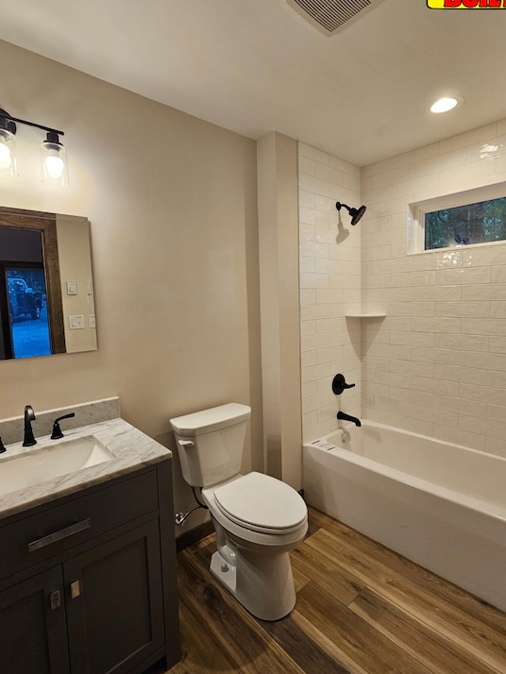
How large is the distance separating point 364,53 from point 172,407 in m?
1.93

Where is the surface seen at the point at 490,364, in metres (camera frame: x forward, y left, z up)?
(2.17, -1.51, -0.18)

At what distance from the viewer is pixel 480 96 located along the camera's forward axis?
177 cm

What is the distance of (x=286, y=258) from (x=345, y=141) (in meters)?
0.90

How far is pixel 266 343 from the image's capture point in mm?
2324

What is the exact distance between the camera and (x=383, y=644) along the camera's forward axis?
1.47m

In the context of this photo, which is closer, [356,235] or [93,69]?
[93,69]

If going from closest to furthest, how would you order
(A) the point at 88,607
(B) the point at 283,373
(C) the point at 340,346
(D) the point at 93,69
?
(A) the point at 88,607 < (D) the point at 93,69 < (B) the point at 283,373 < (C) the point at 340,346

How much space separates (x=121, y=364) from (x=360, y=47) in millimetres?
1792

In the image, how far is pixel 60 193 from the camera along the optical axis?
1546 millimetres

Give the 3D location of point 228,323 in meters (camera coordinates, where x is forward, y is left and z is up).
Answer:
(2.19, 0.15, 0.09)

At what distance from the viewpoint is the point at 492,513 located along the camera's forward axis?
160 cm

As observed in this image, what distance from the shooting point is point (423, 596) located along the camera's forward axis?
1696mm

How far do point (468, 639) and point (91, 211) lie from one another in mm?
2525

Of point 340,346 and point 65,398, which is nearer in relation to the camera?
point 65,398

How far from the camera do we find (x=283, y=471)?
7.61ft

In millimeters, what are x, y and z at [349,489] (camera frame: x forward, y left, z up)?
(2180, -611, -959)

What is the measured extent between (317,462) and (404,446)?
28.9 inches

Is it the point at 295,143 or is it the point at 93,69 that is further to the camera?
the point at 295,143

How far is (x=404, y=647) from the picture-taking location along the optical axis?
1.45 m

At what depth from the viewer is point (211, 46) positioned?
144cm

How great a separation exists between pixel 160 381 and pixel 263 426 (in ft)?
2.84

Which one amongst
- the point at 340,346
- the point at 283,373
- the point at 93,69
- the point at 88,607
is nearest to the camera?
the point at 88,607
